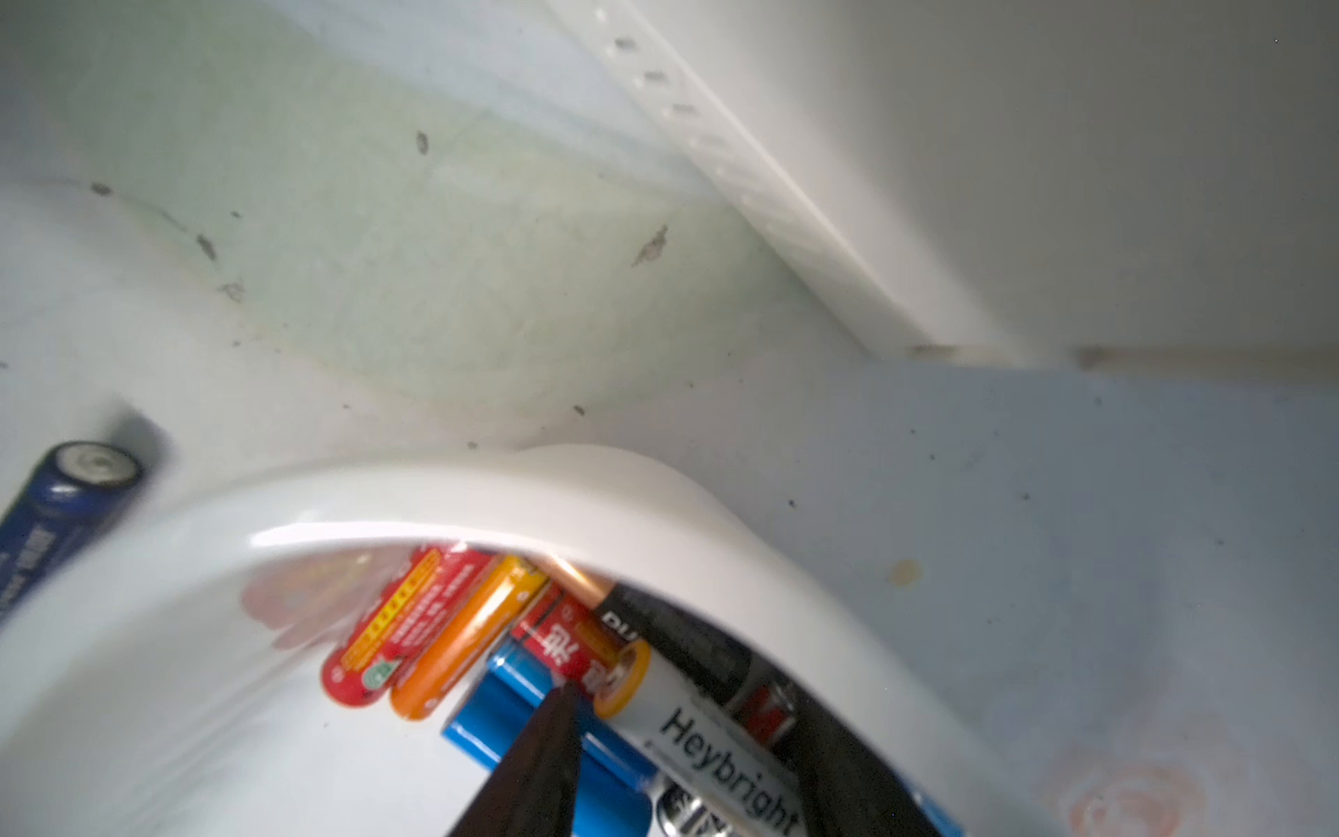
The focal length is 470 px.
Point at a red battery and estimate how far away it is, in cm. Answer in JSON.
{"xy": [439, 577], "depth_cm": 8.9}
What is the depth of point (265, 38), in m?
0.090
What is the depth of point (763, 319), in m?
0.098
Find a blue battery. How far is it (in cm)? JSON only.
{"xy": [495, 713], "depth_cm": 9.3}
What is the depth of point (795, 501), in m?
0.102
